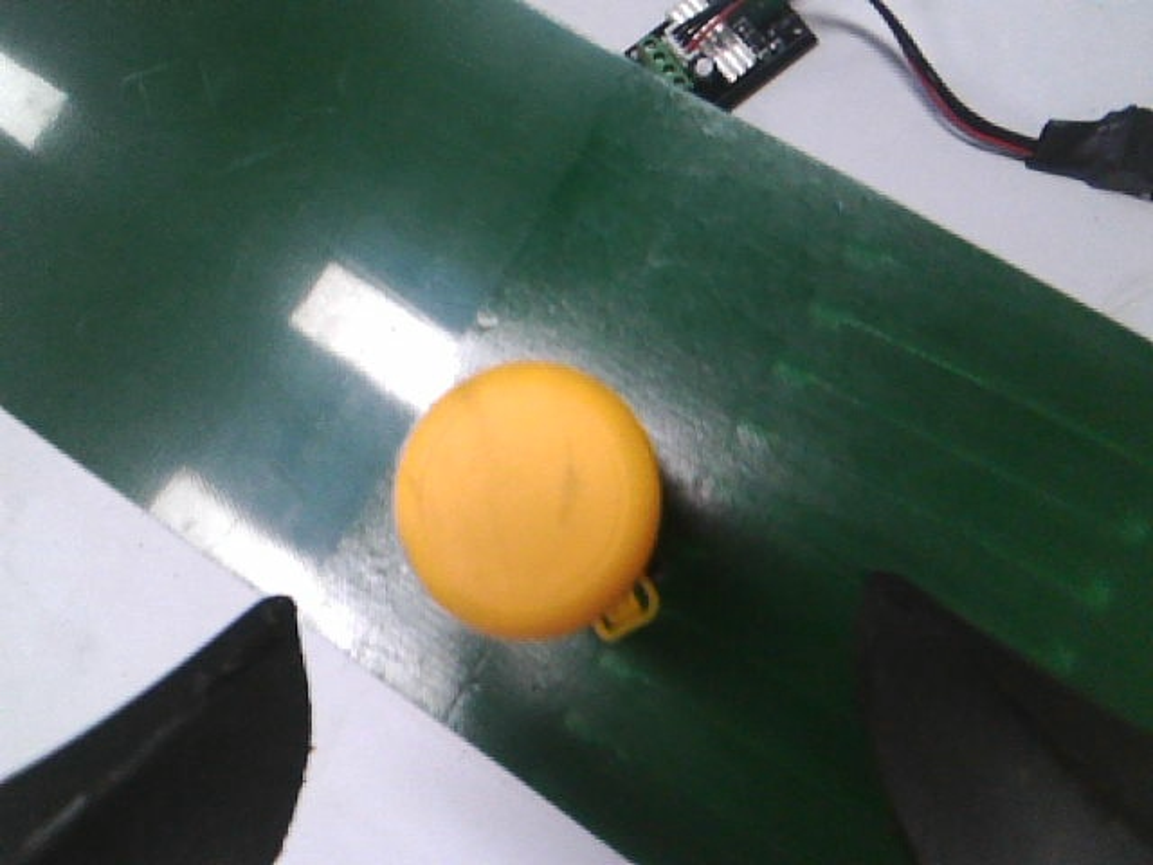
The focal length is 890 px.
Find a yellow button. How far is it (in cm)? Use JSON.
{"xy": [526, 476], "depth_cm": 12.8}
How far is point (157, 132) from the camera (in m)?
0.219
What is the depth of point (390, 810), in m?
0.258
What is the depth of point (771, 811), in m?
0.181
